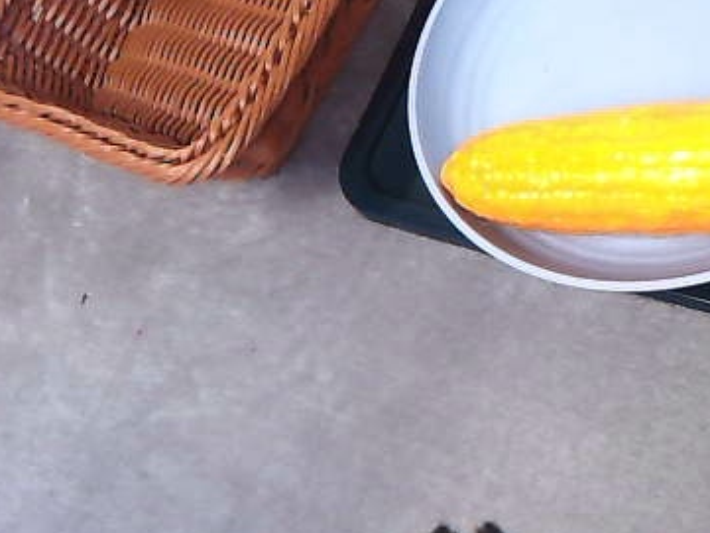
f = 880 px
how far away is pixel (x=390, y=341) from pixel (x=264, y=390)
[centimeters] 6.0 cm
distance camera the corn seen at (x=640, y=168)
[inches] 11.4 in
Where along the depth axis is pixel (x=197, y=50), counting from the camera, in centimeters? 48.7 cm
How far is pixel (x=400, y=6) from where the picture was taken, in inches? 17.5 in
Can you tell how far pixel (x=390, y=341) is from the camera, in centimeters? 36.2 cm
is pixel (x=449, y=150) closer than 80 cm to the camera yes
